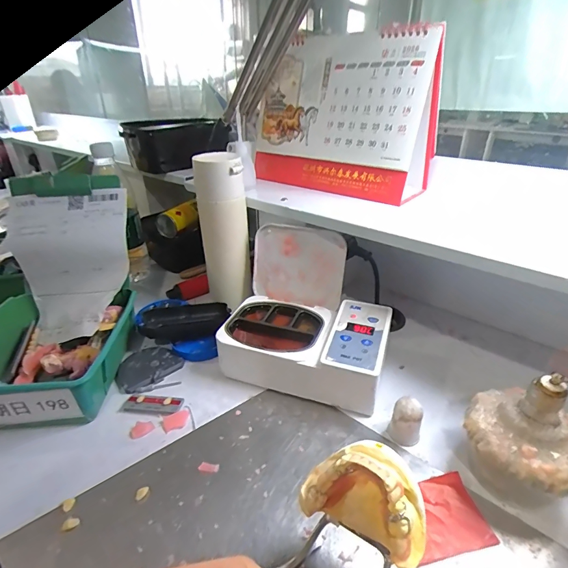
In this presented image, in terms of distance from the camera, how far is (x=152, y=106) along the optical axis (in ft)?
6.860

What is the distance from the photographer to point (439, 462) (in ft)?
1.109

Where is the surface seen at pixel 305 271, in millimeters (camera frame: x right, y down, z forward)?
(29, -17, 494)

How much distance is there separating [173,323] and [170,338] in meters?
0.022

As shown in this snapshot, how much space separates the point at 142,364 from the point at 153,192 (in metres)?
0.391

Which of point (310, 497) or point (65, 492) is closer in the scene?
point (310, 497)

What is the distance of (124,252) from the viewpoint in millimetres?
451

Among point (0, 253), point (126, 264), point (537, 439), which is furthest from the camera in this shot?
point (0, 253)

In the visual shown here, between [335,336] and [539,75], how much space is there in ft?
1.328

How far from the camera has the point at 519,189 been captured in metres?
0.432

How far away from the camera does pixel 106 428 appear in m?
0.369

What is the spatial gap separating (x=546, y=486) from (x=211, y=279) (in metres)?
0.444

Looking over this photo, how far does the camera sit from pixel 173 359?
0.453m

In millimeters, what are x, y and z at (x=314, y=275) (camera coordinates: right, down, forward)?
(41, -11, 487)

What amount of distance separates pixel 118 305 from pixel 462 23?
1.897 ft

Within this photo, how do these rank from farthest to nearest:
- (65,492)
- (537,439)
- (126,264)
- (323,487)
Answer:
(126,264), (65,492), (537,439), (323,487)

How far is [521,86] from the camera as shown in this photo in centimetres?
46.3

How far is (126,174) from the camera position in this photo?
2.262 ft

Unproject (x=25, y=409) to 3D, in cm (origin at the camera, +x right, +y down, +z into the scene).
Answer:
(-24.8, 12.0, 35.0)

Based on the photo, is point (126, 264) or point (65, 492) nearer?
point (65, 492)

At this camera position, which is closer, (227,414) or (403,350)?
(227,414)

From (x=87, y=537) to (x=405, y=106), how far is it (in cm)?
52.8

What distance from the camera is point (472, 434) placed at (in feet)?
0.981
